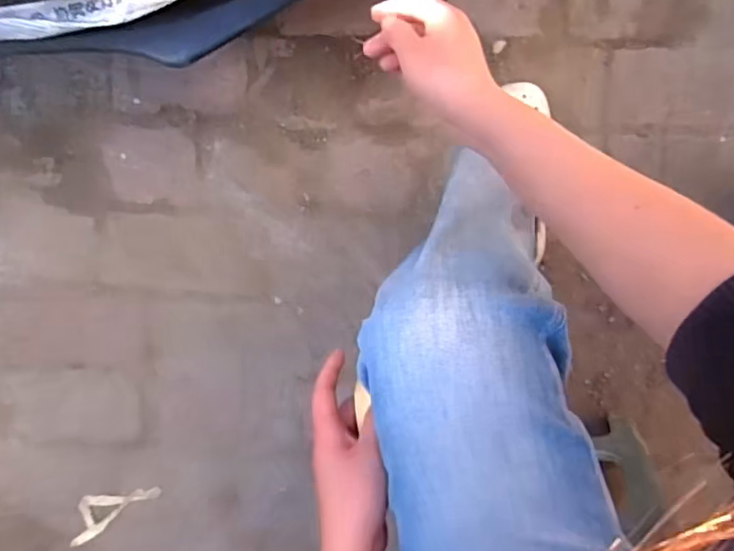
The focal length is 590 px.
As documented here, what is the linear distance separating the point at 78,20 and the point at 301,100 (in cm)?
32.3

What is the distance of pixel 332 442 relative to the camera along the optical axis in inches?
17.56

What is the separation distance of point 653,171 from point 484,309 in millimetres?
543

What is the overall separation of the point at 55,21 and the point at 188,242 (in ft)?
1.216

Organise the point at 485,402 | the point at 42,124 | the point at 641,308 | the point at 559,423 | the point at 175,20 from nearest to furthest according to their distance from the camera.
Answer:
the point at 641,308, the point at 485,402, the point at 559,423, the point at 175,20, the point at 42,124

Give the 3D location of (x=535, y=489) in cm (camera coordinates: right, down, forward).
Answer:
(10.9, 13.6, 36.5)

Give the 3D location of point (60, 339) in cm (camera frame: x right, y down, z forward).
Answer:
(-43.7, 9.2, 93.2)

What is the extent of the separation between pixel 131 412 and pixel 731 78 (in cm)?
97.5

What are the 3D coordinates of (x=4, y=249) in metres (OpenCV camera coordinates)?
(-0.512, -0.038, 0.931)

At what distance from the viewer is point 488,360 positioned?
35.1cm

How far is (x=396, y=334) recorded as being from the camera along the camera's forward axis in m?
0.362

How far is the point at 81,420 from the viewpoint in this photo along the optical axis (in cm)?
94.1

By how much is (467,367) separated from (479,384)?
0.040 feet

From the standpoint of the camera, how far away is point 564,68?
0.758m

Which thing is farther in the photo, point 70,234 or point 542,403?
point 70,234

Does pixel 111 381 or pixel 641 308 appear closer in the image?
pixel 641 308

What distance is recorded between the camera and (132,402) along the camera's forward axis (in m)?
0.925

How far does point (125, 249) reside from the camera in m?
0.894

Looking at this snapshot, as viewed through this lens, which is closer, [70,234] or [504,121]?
[504,121]

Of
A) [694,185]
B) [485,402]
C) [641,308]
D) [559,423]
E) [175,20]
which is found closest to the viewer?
[641,308]

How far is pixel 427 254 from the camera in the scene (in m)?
0.404

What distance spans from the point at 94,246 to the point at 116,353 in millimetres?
157

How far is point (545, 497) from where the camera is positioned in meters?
0.369
